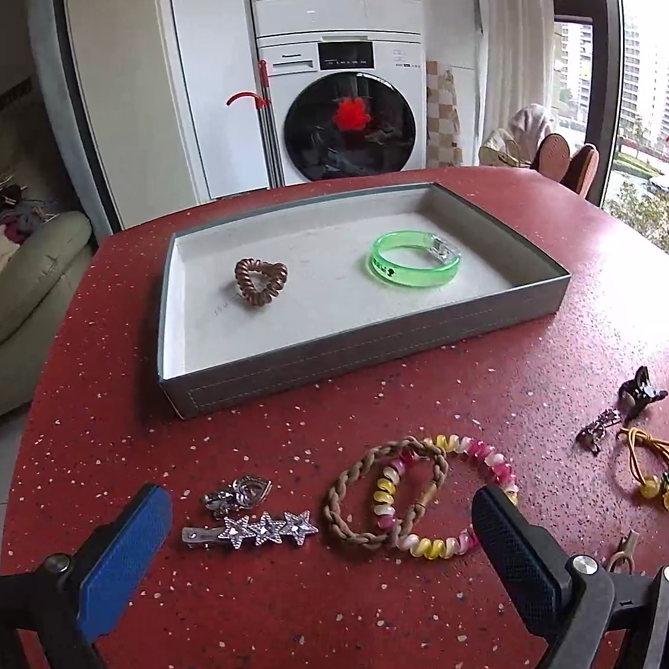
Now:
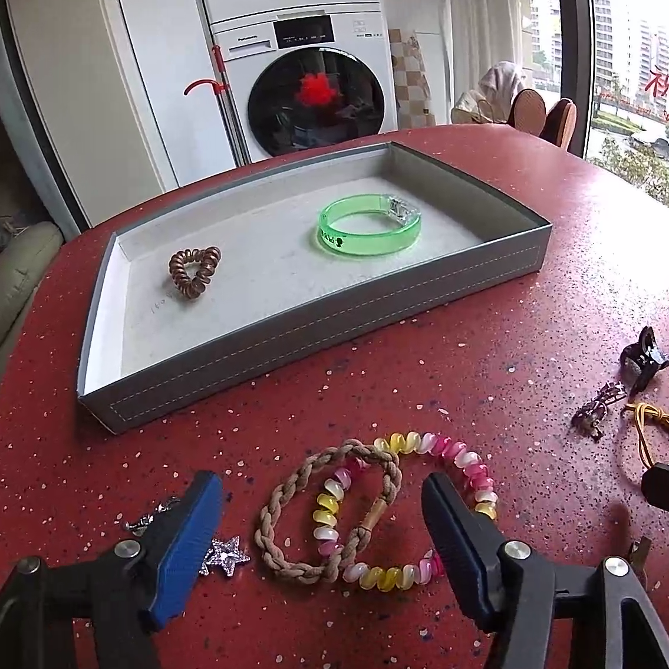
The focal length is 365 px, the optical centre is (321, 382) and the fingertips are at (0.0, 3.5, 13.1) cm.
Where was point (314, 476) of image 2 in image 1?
[375, 464]
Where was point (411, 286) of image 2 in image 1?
[453, 319]
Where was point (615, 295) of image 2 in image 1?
[619, 338]
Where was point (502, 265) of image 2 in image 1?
[527, 307]
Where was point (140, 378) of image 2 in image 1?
[225, 369]
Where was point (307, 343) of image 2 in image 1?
[365, 357]
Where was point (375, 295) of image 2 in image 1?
[426, 322]
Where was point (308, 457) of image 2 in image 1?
[370, 449]
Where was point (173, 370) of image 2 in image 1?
[253, 367]
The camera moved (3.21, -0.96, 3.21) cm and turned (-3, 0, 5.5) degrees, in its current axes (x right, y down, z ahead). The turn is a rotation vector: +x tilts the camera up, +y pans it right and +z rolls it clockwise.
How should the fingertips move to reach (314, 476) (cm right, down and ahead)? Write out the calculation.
In image 1: (375, 464)
Lens distortion: small
Without the rotation = (375, 464) rotated by (3, 0, -5.5) degrees = (381, 439)
Disparity in x = 381 - 314 = 67 px
Pixels from centre = 381 - 321 = 60 px
Depth = (focal length × move right - pixels from centre × move ahead) / disparity = (365 × 3.21 - 60 × 3.21) / 67 = (1171.65 - 192.6) / 67 = 979.05 / 67 = 14.6 cm
Right of the camera = (x - centre x) × depth / focal length = (314 - 321) × 14.6 / 365 = -0.3 cm
Down from the camera = (y - centre y) × depth / focal length = (476 - 382) × 14.6 / 365 = 3.8 cm
Offset = (right, down, depth) - fingertips = (-0.3, 3.8, 14.6) - (0.0, 3.5, 13.1) = (-0.3, 0.3, 1.5) cm
Between the fingers? maybe
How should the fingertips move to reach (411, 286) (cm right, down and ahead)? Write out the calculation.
In image 1: (453, 319)
Lens distortion: too large to triangulate
Estimated depth ≈ 17.8 cm
Right of the camera ≈ 4.6 cm
Down from the camera ≈ -4.9 cm
Offset = (right, down, depth) - fingertips = (4.6, -4.9, 17.8) - (0.0, 3.5, 13.1) = (4.6, -8.4, 4.7) cm
Between the fingers? no
